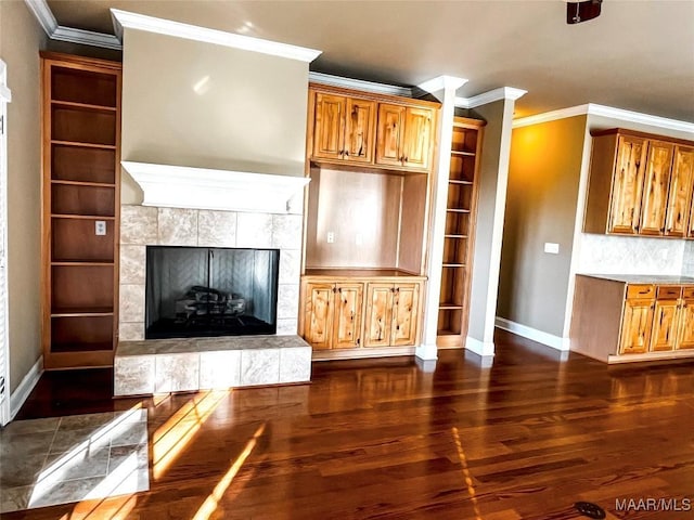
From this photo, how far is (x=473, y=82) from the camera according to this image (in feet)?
15.1

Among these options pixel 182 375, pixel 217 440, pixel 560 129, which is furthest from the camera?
pixel 560 129

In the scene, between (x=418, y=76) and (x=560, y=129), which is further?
(x=560, y=129)

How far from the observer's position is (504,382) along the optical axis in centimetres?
418

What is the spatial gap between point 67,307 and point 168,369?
1358mm

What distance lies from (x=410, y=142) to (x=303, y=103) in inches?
45.3

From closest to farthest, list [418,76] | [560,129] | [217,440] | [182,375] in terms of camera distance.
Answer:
1. [217,440]
2. [182,375]
3. [418,76]
4. [560,129]

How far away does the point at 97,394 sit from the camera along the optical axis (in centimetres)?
340

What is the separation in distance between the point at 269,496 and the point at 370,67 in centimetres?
362

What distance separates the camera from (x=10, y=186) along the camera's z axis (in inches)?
114

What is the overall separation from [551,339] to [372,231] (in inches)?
100

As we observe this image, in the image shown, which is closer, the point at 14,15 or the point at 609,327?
the point at 14,15

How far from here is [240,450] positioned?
272 cm

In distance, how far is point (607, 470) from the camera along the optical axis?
2.72 m

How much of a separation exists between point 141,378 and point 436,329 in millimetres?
2843

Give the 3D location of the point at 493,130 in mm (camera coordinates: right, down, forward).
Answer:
(1568, -1383, 4945)

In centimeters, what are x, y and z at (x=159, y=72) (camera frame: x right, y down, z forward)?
(-145, -146, 359)

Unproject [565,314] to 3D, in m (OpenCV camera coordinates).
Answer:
(2.55, 0.64, 5.41)

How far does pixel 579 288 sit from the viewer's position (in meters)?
5.36

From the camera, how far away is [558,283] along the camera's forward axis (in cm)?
549

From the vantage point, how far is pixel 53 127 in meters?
3.95

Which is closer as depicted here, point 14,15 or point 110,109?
point 14,15

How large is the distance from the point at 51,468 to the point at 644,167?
6013 mm
